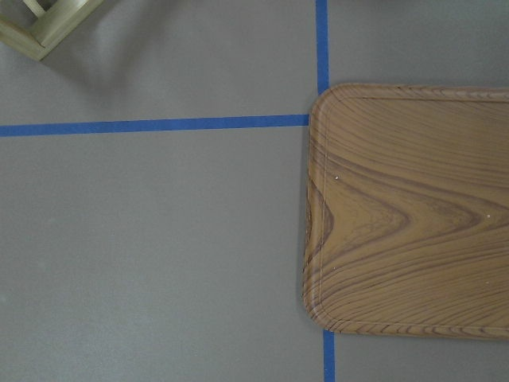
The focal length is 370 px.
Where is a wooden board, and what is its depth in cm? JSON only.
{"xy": [407, 259], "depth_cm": 31.2}
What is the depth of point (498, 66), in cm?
31.6
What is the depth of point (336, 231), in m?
0.316
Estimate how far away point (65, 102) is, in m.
0.333
